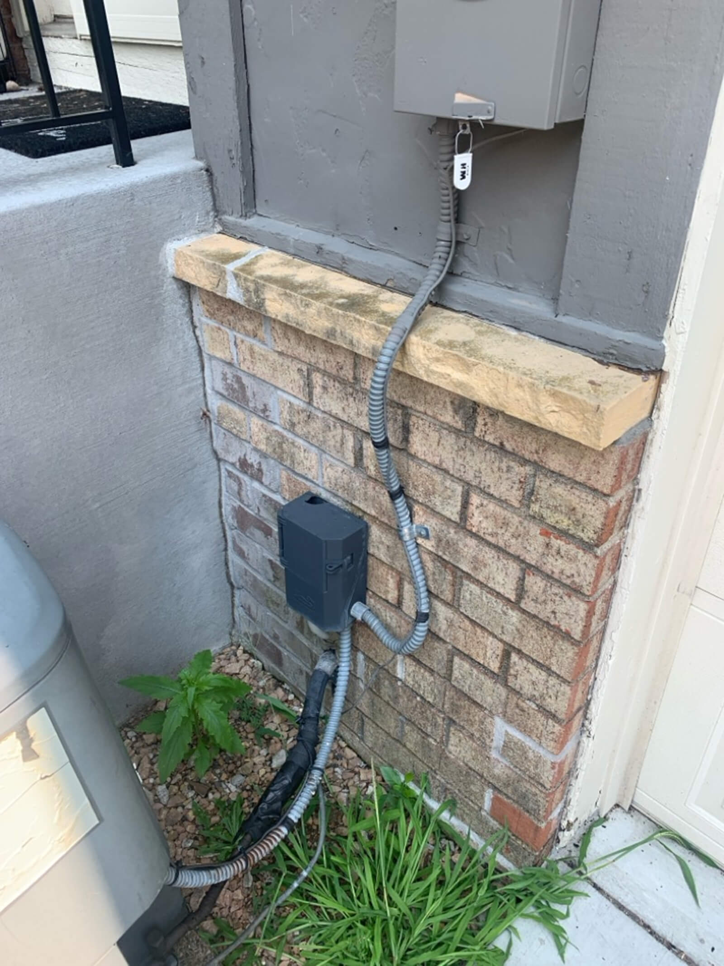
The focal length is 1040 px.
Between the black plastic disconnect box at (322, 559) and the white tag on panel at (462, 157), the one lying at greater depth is the black plastic disconnect box.
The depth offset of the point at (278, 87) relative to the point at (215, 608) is -53 centimetres.
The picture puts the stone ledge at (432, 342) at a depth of 130 centimetres.
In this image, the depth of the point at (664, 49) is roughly 108 centimetres.
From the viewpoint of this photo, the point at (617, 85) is 112 centimetres away.
